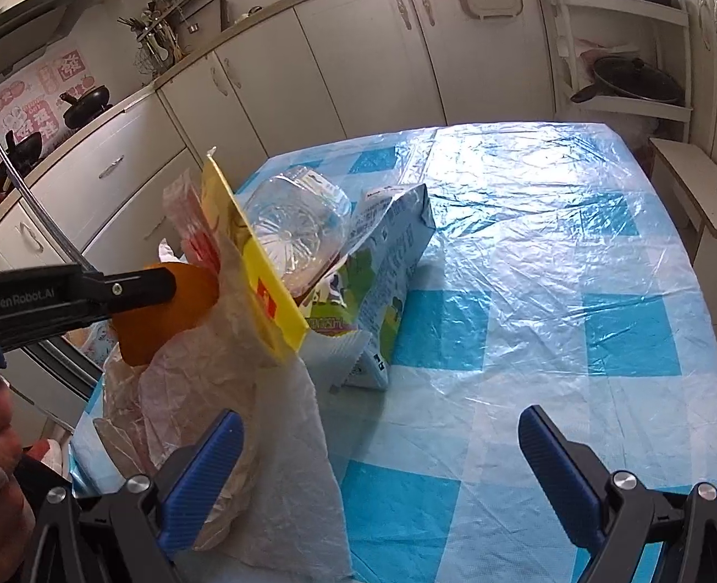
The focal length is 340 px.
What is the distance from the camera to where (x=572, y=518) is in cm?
5.8

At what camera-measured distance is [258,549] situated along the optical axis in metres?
0.12

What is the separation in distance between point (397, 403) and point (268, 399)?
0.221 ft

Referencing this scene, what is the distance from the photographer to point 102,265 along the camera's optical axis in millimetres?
973

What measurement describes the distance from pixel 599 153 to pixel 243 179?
143.6 centimetres

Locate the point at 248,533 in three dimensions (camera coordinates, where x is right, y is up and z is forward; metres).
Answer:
(-0.053, -0.110, 0.122)

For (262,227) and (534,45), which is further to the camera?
(534,45)

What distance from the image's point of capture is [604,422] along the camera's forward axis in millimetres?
113

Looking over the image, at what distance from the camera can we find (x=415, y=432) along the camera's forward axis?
14.7 centimetres

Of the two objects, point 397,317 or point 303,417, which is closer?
point 303,417

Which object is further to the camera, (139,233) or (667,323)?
(139,233)

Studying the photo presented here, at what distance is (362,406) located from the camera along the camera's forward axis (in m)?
0.17

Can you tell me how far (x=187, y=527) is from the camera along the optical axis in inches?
2.46

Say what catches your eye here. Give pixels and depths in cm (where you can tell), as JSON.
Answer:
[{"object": "small wooden stool", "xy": [706, 213]}, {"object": "clear bottle", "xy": [299, 219]}, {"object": "white paper sheet", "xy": [299, 445], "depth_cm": 11.5}]

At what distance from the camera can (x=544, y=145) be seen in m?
0.28

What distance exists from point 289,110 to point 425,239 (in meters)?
1.14

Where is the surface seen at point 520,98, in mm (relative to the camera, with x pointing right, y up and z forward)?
(477, 602, 826)

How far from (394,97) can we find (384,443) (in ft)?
3.56
